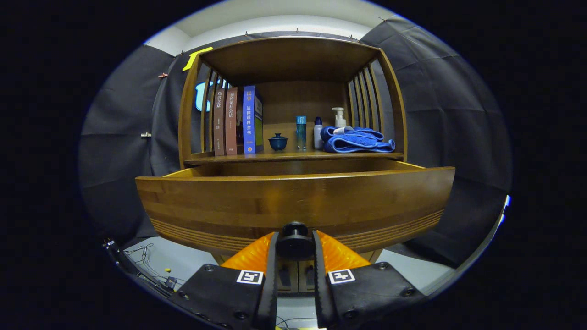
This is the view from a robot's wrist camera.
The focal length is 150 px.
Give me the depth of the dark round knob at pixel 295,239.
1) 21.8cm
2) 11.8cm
2
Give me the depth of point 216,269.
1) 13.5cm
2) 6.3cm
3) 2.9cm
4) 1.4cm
2
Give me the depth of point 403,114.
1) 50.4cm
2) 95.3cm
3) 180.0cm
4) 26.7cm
4
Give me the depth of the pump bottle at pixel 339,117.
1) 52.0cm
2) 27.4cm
1
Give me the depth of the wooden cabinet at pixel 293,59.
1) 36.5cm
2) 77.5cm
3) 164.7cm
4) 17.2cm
1
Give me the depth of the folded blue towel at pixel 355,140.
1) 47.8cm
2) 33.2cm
2
